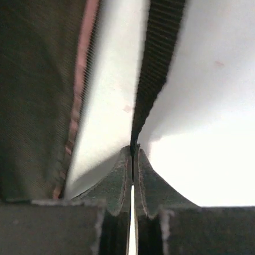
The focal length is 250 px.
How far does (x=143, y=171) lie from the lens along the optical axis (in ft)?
0.34

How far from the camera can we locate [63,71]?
0.15m

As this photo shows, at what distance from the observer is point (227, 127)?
0.451ft

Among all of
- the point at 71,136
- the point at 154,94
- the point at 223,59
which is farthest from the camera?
the point at 71,136

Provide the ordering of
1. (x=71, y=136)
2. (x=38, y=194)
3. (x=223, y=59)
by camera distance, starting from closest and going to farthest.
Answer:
(x=223, y=59) < (x=71, y=136) < (x=38, y=194)

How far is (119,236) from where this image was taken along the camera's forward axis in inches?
1.95

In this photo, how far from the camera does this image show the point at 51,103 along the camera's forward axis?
0.16 metres

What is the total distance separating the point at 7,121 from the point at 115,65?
3.47 inches

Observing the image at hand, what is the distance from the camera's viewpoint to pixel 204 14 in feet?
0.38

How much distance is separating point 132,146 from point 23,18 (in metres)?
0.10

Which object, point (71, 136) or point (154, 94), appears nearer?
point (154, 94)

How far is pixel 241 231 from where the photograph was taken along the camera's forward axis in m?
0.03

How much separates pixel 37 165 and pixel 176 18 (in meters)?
0.14

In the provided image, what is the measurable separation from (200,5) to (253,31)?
0.03m

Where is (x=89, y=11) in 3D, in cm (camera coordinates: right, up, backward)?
(-2.0, 6.1, -13.1)

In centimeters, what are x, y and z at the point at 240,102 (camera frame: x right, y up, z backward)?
(5.9, 1.3, -12.9)

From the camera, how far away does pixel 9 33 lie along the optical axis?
14.3 cm

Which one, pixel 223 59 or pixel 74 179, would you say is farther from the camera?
pixel 74 179

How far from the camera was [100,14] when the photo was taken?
0.432ft

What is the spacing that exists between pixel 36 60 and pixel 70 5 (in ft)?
0.13

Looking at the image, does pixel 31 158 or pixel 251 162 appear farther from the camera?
pixel 31 158

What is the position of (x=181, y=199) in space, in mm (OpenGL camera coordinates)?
(17, -22, -77)

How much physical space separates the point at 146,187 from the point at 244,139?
3.08 inches
